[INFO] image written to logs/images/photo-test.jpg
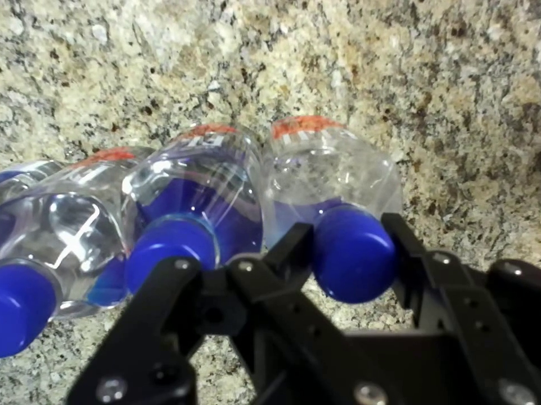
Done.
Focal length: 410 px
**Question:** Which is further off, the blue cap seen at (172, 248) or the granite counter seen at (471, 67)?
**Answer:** The granite counter

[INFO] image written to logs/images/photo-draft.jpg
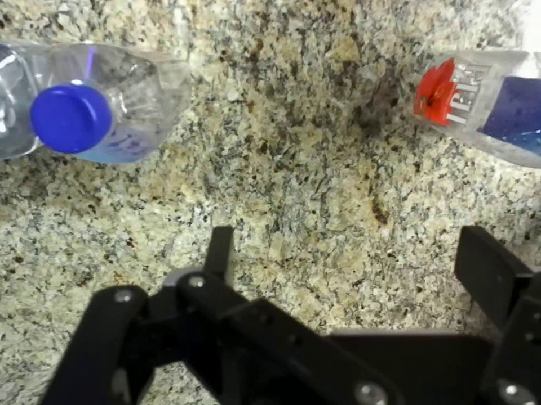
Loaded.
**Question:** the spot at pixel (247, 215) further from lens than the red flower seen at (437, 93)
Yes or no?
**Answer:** Yes

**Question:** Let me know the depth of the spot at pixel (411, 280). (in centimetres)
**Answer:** Around 42.6 centimetres

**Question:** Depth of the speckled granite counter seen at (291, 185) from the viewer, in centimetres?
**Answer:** Around 38.4 centimetres

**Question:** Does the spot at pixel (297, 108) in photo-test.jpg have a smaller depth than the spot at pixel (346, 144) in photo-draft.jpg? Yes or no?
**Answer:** Yes

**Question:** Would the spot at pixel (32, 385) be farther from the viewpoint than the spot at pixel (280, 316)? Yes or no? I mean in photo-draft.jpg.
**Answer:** Yes

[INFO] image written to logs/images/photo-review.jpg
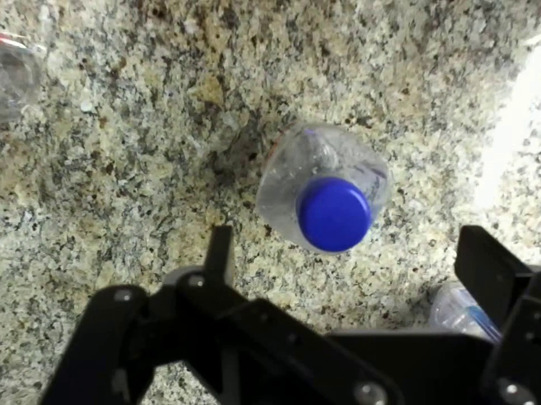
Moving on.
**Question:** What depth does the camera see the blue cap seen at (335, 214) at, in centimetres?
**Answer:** Around 16.7 centimetres

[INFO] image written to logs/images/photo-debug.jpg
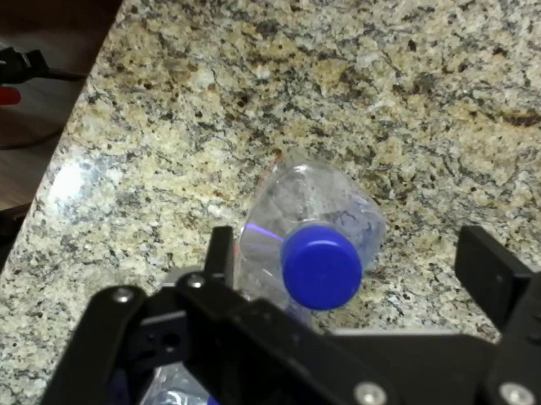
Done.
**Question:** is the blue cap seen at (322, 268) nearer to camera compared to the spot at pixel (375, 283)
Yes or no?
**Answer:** Yes

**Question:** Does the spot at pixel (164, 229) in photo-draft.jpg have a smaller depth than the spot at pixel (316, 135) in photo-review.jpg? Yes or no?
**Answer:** No

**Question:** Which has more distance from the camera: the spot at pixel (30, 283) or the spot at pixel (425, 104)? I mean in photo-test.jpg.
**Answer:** The spot at pixel (425, 104)

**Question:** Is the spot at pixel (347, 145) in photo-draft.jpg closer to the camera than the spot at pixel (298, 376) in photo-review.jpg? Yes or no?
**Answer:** No

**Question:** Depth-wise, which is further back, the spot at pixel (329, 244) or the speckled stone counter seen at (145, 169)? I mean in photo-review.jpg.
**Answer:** The speckled stone counter seen at (145, 169)

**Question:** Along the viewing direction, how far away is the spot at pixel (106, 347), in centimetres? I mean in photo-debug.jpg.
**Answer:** Around 8.9 centimetres

